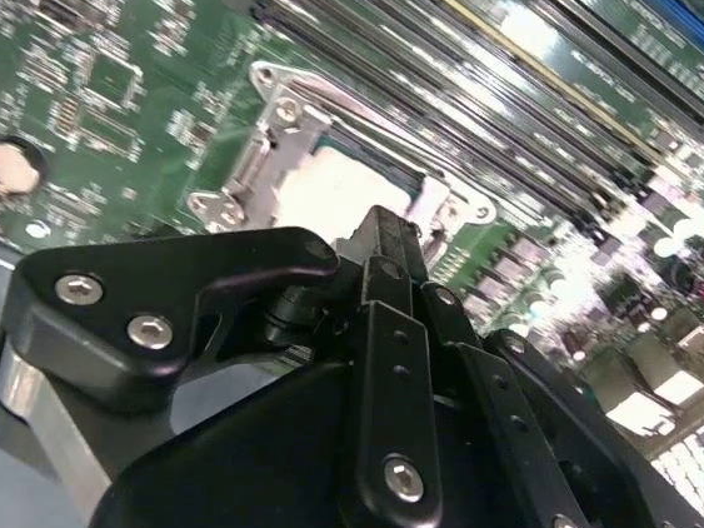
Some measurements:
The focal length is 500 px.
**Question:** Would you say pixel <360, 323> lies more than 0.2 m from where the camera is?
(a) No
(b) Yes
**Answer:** a

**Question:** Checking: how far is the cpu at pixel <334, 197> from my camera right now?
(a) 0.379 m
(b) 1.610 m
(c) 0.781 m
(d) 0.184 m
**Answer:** d

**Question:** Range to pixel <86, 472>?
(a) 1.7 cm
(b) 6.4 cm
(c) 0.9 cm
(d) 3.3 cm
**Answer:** b

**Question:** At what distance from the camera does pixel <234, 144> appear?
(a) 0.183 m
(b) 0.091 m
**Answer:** a

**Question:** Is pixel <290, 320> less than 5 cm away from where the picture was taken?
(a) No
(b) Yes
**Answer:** a

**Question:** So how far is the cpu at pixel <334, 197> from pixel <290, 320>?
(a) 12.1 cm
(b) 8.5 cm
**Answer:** b

